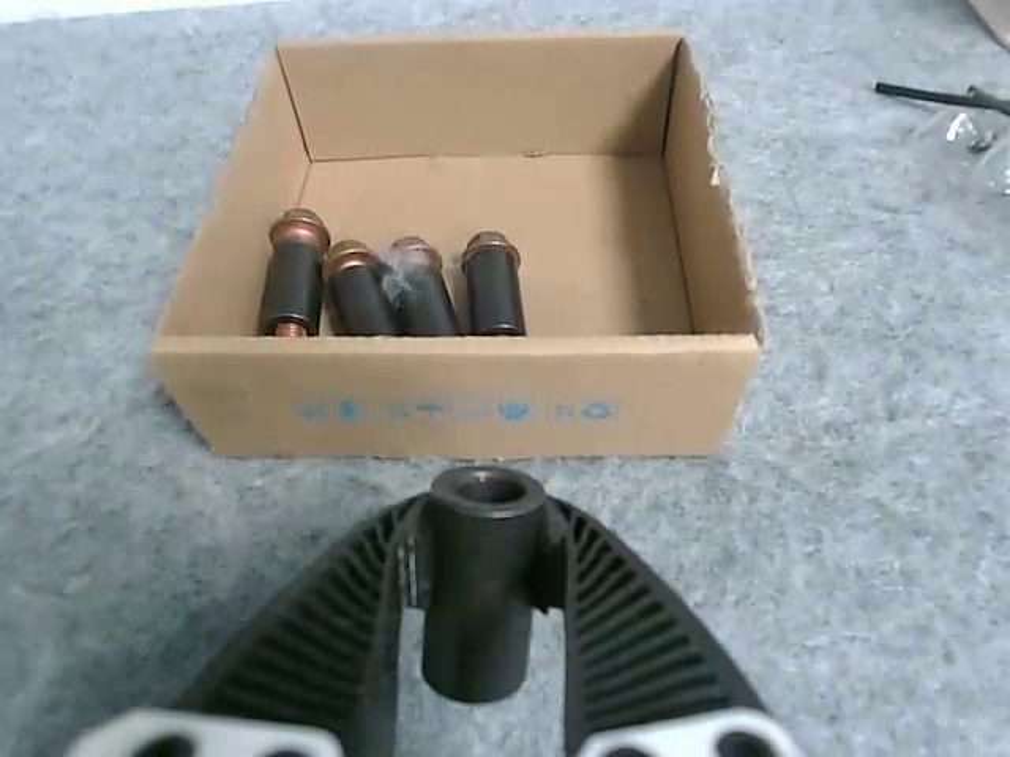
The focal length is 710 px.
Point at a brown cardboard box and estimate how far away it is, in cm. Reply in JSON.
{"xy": [562, 142], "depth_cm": 29.1}
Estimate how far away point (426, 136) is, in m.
0.289
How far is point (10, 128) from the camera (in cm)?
32.1
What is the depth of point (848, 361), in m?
0.228
